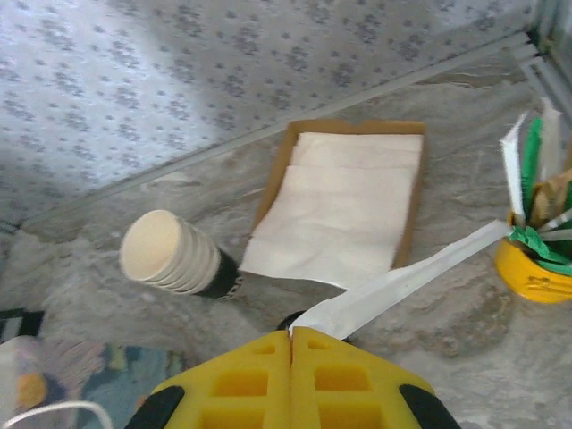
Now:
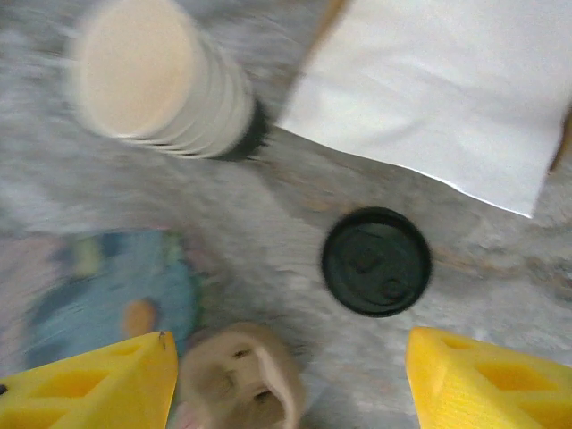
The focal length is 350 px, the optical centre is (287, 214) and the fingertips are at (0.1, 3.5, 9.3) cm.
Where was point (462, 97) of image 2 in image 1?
[342, 235]
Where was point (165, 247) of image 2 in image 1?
[169, 362]
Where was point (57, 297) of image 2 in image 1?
[100, 378]
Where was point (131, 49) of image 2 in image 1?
[149, 237]
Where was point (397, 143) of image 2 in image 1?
[306, 266]
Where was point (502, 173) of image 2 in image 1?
[364, 273]
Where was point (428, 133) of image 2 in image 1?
[323, 258]
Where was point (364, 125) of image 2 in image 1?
[287, 259]
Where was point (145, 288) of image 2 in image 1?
[153, 388]
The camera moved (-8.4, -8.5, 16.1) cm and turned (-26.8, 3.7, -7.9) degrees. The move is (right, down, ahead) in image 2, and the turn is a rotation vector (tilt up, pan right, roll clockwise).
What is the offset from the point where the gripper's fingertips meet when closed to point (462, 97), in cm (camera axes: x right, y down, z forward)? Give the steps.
Same point in image 1: (342, 235)
Lens distortion: small
Without the rotation = (342, 235) rotated by (26.8, -3.7, 7.9) degrees = (331, 71)
Shift in x = 331 - 462 = -131 px
Pixels from centre = 331 - 287 = 44 px
Depth = (focal length * move right - pixels from centre * move ahead) / shift = (350 * (-8.4) - 44 * 16.1) / (-131) = (-2940 - 708.4) / (-131) = -3648.4 / (-131) = 27.9 cm
Right of the camera ≈ 14.1 cm
Down from the camera ≈ -9.4 cm
From the fingertips = (right, down, depth) - fingertips = (14.1, -9.4, 27.9) - (0.1, 3.5, 9.3) = (14.0, -12.9, 18.6) cm
Would the fingertips close on that exact spot? no
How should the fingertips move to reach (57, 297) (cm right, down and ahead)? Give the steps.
Same point in image 1: (100, 378)
Lens distortion: small
Without the rotation = (100, 378) rotated by (26.8, -3.7, 7.9) degrees = (78, 180)
Shift in y = 180 - 297 = -117 px
Pixels from centre = 180 - 214 = -34 px
Depth = (focal length * move down - pixels from centre * move ahead) / shift = (350 * (-8.5) - (-34) * 16.1) / (-117) = (-2975 - (-547.4)) / (-117) = -2427.6 / (-117) = 20.7 cm
Right of the camera = (x - centre x) * depth / focal length = (57 - 287) * 20.7 / 350 = -13.6 cm
Down from the camera = (y - centre y) * depth / focal length = (297 - 214) * 20.7 / 350 = 4.9 cm
From the fingertips = (right, down, depth) - fingertips = (-13.6, 4.9, 20.7) - (0.1, 3.5, 9.3) = (-13.7, 1.4, 11.4) cm
Would the fingertips close on that exact spot? no
